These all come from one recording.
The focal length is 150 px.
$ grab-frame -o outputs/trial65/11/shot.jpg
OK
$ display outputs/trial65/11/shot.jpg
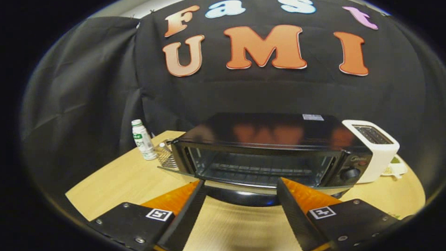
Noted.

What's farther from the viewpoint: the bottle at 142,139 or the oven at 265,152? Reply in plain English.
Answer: The bottle, it's more distant.
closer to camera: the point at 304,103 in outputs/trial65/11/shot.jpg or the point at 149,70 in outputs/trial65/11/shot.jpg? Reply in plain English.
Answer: It's the point at 304,103 in outputs/trial65/11/shot.jpg.
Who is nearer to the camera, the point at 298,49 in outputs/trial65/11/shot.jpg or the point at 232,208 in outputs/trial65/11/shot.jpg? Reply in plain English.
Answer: The point at 232,208 in outputs/trial65/11/shot.jpg is closer.
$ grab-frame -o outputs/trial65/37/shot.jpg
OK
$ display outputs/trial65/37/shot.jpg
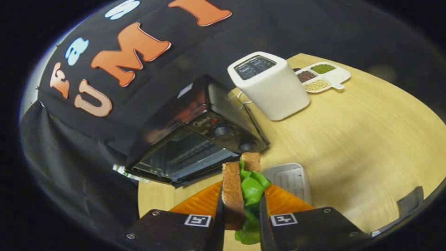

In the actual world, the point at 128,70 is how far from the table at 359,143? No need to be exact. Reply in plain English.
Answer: About 92 cm apart.
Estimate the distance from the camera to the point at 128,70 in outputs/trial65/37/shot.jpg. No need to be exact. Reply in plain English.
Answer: 62 cm, roughly.
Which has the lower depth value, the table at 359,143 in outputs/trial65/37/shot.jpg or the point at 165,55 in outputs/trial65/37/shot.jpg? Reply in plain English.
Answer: The table at 359,143 in outputs/trial65/37/shot.jpg is closest.
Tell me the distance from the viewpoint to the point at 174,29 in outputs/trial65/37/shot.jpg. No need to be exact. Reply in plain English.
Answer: I'd estimate 52 cm.
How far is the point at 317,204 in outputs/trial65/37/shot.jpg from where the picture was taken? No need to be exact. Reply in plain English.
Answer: The camera is 19 cm from the point at 317,204 in outputs/trial65/37/shot.jpg.
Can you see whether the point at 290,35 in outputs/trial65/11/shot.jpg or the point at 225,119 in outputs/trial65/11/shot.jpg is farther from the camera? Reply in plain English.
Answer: It's the point at 290,35 in outputs/trial65/11/shot.jpg.
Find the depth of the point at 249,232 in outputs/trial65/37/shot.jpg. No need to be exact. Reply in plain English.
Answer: That's 10 cm.
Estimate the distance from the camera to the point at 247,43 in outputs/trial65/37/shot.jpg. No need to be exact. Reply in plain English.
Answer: It's about 61 cm away.
